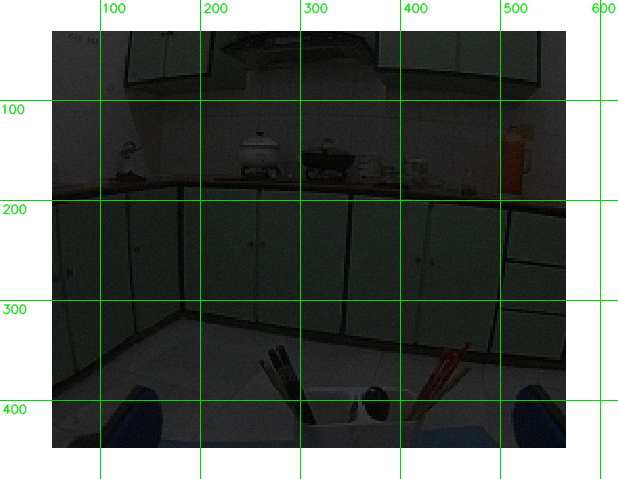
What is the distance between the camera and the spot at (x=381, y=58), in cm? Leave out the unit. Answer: 195
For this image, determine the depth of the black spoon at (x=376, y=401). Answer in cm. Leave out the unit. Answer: 50
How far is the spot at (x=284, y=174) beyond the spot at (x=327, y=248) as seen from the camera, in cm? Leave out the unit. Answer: 58
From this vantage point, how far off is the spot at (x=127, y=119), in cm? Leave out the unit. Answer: 252
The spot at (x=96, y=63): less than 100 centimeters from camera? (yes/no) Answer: no
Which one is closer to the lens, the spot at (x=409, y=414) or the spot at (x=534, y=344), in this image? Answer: spot at (x=409, y=414)
